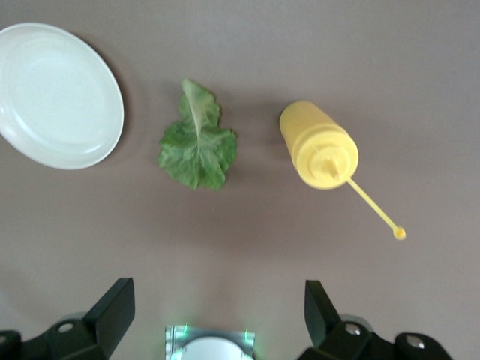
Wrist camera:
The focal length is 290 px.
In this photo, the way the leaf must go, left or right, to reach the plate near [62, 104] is left.
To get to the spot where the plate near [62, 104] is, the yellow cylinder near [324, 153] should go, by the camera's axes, 34.4 centimetres left, 8.7 centimetres up and 15.0 centimetres forward.
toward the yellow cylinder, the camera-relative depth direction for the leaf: closer
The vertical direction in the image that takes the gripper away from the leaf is down.
